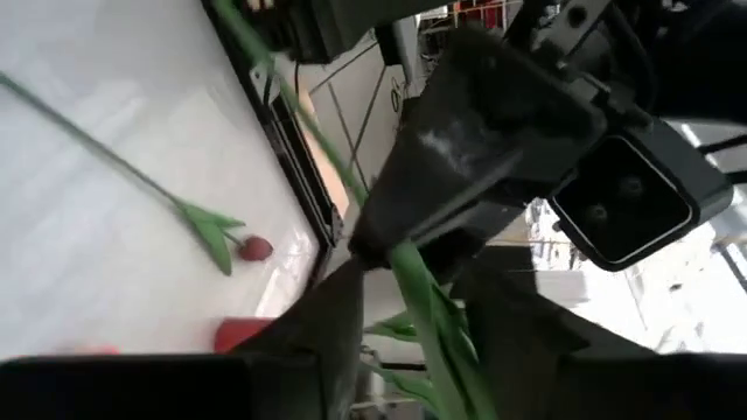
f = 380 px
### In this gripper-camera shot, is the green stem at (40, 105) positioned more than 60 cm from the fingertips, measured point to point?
No.

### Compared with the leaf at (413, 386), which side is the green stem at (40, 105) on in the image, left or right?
left

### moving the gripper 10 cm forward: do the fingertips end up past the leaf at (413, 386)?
No.

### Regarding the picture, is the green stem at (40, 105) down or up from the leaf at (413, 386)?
up

